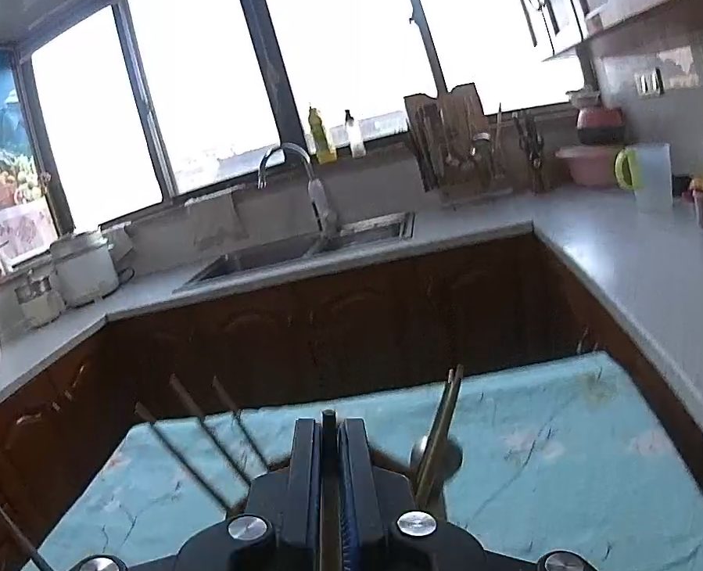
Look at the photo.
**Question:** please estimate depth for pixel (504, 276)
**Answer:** approximately 1.3 metres

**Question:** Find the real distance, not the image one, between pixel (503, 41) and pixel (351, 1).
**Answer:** approximately 0.7 metres

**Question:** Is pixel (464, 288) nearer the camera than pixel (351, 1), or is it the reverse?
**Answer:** pixel (464, 288)

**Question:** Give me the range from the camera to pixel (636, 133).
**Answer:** approximately 1.4 metres

